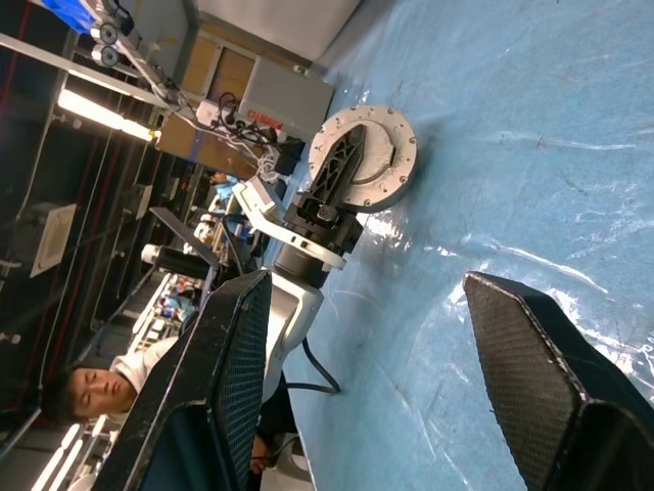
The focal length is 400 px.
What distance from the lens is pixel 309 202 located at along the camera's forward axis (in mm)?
322

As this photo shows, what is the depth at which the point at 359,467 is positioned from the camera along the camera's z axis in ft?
0.897

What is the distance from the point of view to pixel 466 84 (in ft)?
1.025

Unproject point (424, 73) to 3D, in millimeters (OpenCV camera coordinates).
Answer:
(101, -174, 401)

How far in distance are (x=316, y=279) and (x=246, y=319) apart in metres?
0.253

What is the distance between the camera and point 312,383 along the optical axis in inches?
16.06

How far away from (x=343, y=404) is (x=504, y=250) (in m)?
0.188

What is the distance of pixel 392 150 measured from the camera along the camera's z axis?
0.317 m

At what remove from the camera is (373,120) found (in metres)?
0.334

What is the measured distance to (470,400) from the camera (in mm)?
200

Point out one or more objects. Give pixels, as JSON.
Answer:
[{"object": "person", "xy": [91, 384]}]

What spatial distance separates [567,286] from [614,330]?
0.028 m

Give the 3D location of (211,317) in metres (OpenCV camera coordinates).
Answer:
(-0.021, 0.013, 0.076)

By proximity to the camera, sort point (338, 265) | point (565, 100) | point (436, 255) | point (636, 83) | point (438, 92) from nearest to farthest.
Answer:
point (636, 83)
point (565, 100)
point (436, 255)
point (338, 265)
point (438, 92)

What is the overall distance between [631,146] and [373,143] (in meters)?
0.187

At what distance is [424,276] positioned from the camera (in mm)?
279

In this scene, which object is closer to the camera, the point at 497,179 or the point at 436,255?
the point at 497,179

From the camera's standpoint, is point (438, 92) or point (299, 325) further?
point (438, 92)
